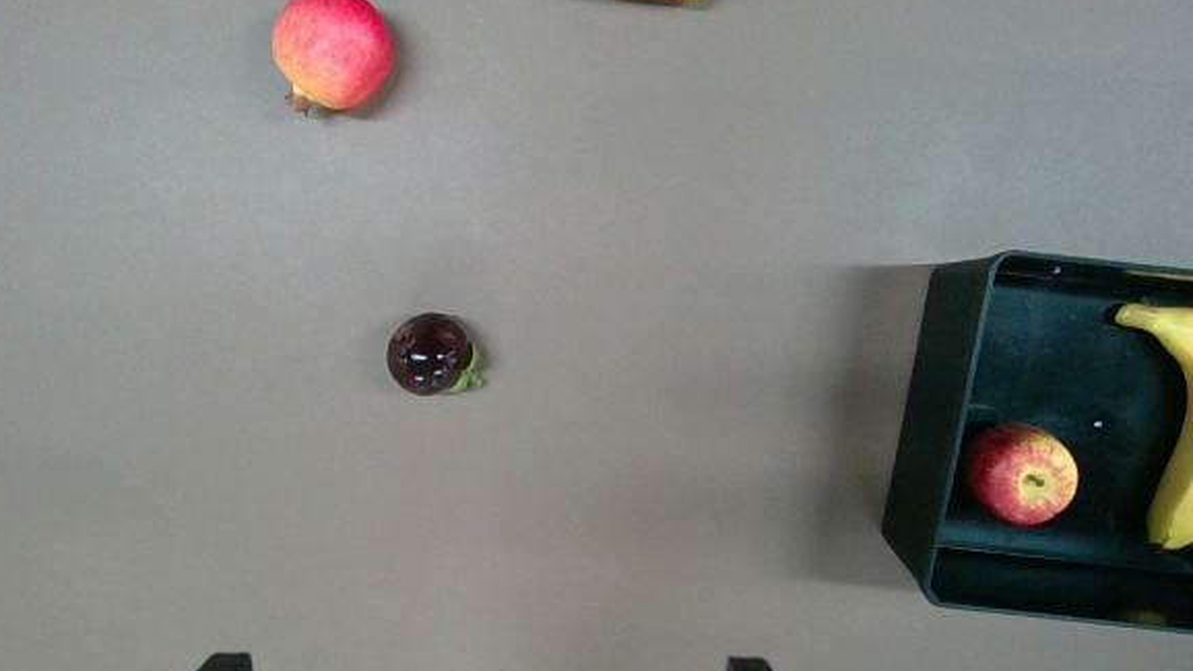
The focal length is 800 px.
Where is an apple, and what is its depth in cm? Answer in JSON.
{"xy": [1022, 473], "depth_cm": 55.9}
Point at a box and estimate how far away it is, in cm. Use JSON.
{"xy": [936, 430], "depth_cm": 55.5}
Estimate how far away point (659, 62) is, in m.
0.581
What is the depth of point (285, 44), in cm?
52.9
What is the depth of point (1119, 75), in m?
0.573
